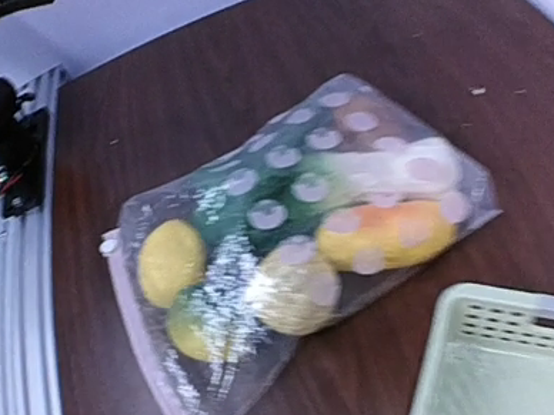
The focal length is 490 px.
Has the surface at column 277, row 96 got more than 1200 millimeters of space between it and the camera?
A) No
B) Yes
A
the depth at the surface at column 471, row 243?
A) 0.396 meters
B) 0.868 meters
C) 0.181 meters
A
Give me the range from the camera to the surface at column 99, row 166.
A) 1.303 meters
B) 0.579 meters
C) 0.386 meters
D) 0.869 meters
B
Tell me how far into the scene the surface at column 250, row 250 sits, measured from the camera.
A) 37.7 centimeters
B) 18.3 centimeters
A
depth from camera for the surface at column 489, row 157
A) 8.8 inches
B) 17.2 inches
B
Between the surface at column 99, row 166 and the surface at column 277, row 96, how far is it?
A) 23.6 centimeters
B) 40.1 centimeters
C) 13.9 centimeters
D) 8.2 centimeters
A
